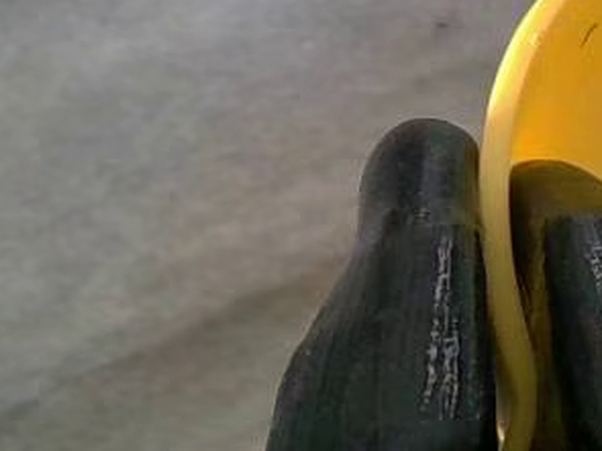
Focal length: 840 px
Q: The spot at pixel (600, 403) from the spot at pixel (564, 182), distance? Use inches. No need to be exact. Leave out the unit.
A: 1
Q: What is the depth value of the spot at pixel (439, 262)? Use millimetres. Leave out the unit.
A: 70
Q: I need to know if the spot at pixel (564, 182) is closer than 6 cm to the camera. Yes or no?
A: no
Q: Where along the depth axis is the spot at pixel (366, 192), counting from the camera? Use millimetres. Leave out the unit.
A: 86
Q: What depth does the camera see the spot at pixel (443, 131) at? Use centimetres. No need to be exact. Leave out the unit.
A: 9
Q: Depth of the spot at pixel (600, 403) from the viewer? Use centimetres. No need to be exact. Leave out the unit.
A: 6
